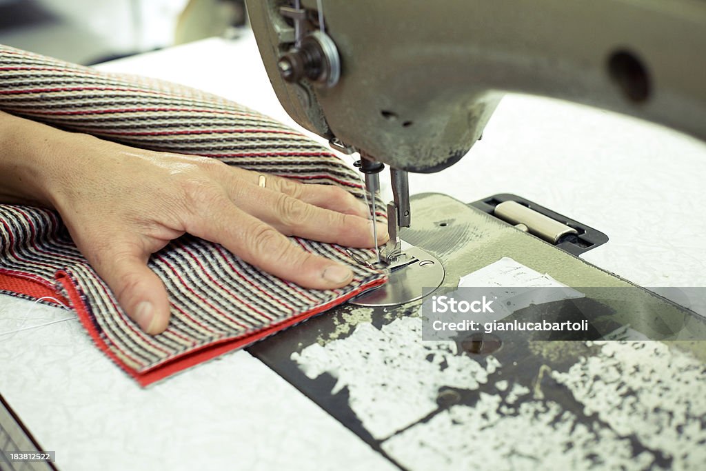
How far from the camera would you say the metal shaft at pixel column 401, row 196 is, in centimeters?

45.1cm

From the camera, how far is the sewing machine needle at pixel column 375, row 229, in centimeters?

46.2cm

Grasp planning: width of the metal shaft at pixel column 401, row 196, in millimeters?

6mm

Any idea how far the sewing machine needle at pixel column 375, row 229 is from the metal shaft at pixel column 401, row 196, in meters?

0.019m

